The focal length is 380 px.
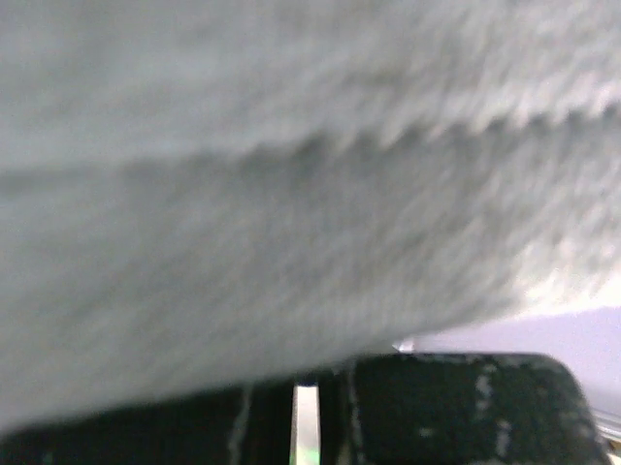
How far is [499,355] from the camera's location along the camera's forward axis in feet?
0.115

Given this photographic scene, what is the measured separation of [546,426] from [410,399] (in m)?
0.011

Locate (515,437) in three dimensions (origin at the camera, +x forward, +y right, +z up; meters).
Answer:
(0.030, 0.016, -0.016)

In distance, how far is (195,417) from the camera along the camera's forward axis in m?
0.032

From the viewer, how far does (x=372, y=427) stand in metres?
0.031

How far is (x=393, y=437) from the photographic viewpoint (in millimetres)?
30

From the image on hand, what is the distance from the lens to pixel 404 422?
0.031 metres

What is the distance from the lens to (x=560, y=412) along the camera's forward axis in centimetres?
3.1

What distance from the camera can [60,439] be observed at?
3.1cm

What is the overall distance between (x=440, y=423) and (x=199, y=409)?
0.020m

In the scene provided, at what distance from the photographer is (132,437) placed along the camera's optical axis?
0.100 feet

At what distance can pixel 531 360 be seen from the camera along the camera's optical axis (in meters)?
0.035

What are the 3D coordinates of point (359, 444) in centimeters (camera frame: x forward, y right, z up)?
(3.0, 0.4, -1.7)

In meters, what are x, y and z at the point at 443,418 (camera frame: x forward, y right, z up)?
(0.031, 0.011, -0.015)

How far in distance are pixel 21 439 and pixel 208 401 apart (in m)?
0.015
